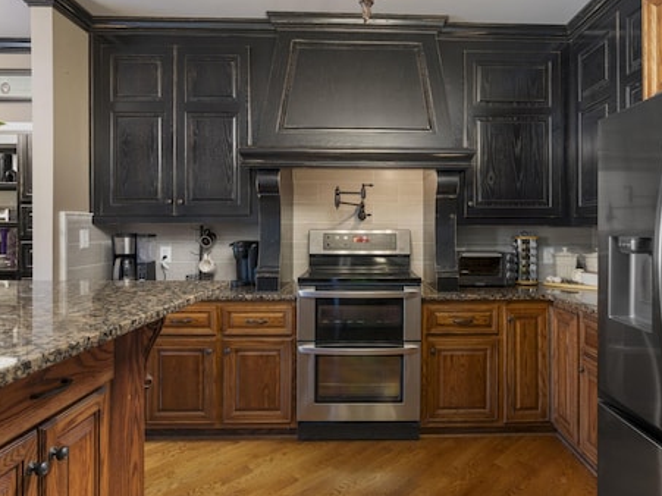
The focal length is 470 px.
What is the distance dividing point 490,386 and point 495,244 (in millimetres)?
1036

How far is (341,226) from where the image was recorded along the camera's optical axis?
3.36m

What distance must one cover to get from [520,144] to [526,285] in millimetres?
962

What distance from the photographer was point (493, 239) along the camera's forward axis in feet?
10.9

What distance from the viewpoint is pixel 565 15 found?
2.77m

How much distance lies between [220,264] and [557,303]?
2.28m

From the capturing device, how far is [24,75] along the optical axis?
3.53 meters

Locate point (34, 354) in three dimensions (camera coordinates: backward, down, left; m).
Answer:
(-0.82, 0.17, 0.48)

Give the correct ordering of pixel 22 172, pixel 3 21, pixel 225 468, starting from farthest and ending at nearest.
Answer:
pixel 22 172 > pixel 3 21 > pixel 225 468

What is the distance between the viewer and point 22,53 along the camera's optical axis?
3.50m

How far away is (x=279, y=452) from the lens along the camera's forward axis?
2743mm

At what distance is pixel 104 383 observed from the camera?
1.36 metres

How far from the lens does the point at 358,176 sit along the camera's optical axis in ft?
11.0

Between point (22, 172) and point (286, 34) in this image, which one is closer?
point (286, 34)

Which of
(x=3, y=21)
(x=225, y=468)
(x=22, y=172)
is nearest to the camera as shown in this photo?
(x=225, y=468)

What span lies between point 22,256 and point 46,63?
1.95 m

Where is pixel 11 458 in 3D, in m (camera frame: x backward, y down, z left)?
(-0.98, 0.40, 0.61)

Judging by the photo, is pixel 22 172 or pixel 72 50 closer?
pixel 72 50

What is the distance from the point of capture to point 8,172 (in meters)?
4.53

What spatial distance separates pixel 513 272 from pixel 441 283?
56cm

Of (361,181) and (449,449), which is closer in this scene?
(449,449)

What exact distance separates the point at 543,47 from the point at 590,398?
2.21 meters

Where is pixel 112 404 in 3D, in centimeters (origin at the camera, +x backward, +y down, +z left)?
(-143, 45, 62)
